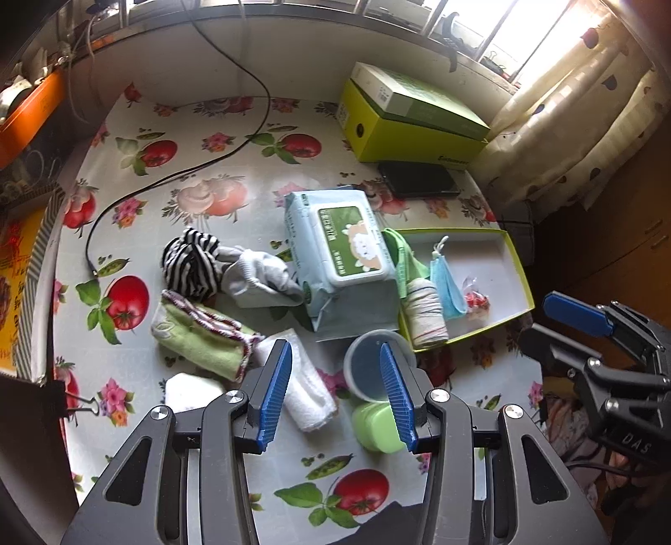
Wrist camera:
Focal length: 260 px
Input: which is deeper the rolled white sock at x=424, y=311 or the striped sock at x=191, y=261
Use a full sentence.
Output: Of the rolled white sock at x=424, y=311 and the striped sock at x=191, y=261, the more distant from the viewpoint is the rolled white sock.
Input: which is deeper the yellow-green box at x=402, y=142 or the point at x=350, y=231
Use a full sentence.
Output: Of the yellow-green box at x=402, y=142 and the point at x=350, y=231, the more distant from the viewpoint is the yellow-green box at x=402, y=142.
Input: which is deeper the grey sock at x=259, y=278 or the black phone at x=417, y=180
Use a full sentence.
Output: Of the grey sock at x=259, y=278 and the black phone at x=417, y=180, the more distant from the viewpoint is the black phone.
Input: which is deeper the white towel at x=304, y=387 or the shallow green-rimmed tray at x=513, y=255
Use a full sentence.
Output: Of the white towel at x=304, y=387 and the shallow green-rimmed tray at x=513, y=255, the more distant from the viewpoint is the shallow green-rimmed tray.
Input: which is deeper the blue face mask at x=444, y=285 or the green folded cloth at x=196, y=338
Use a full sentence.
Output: Of the blue face mask at x=444, y=285 and the green folded cloth at x=196, y=338, the more distant from the viewpoint is the blue face mask.
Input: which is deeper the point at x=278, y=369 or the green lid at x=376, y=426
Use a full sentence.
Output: Of the point at x=278, y=369 and the green lid at x=376, y=426, the more distant from the viewpoint is the green lid at x=376, y=426.
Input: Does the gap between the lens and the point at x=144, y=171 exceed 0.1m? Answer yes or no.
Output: Yes
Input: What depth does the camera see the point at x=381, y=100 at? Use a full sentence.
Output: The point at x=381, y=100 sits 0.309m from the camera.
